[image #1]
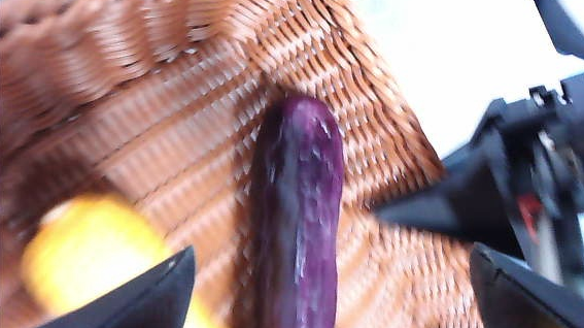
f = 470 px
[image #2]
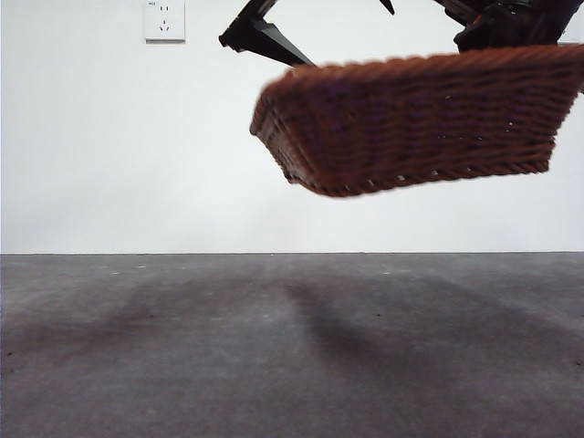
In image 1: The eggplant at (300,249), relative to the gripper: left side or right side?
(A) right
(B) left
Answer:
(B) left
